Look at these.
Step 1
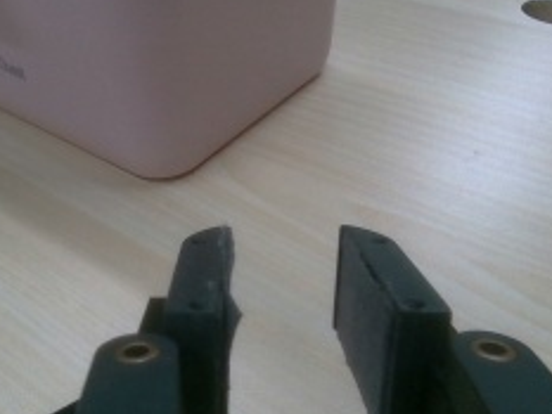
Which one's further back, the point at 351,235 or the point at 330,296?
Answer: The point at 330,296.
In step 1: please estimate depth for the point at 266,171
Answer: About 23.1 cm.
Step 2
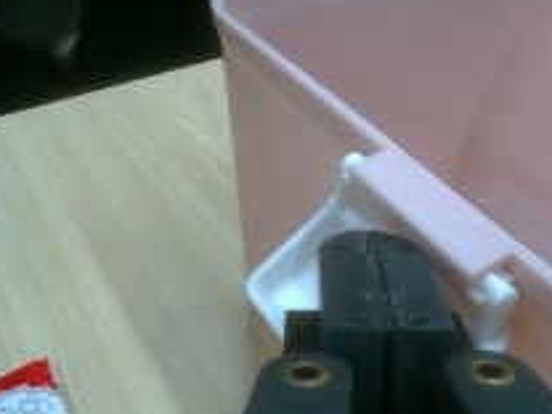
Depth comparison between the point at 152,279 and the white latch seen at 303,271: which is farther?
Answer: The point at 152,279.
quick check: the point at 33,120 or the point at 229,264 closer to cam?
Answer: The point at 229,264.
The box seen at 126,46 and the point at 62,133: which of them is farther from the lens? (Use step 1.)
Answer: The point at 62,133.
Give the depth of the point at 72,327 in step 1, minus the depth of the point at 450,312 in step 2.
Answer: 9.3 cm.
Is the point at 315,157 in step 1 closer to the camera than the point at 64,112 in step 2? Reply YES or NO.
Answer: YES.
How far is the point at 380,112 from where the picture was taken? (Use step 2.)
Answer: About 23.4 cm.
